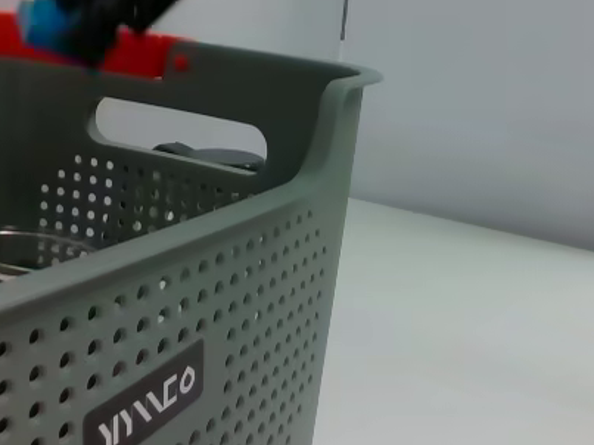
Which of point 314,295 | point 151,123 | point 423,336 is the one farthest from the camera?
point 151,123

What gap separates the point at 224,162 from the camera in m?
0.518

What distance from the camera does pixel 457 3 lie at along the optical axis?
86.1 centimetres

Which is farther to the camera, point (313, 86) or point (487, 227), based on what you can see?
point (487, 227)

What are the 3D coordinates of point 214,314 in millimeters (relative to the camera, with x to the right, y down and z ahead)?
(-28, 31, 307)

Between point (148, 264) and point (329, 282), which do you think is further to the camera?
point (329, 282)

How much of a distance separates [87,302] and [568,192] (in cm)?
69.9

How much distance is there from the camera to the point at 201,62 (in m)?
0.458

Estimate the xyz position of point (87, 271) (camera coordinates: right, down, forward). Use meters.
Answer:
(-0.053, 0.012, 0.229)

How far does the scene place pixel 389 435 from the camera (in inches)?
18.63

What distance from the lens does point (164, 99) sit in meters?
0.470

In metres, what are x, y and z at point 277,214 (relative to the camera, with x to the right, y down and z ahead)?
(-0.007, -0.003, 0.315)

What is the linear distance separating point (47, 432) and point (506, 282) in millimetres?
536

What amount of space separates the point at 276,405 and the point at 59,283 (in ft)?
0.539

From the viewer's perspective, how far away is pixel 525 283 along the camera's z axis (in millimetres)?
722

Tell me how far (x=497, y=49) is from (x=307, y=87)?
0.480 m

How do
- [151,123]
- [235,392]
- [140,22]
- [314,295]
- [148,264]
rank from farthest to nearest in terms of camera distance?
1. [151,123]
2. [140,22]
3. [314,295]
4. [235,392]
5. [148,264]

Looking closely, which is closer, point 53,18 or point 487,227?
point 53,18

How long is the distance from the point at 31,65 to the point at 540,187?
1.768 feet

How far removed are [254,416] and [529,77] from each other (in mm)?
595

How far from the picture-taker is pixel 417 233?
828 mm

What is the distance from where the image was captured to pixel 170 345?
11.02 inches

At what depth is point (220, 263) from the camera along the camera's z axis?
0.297 m
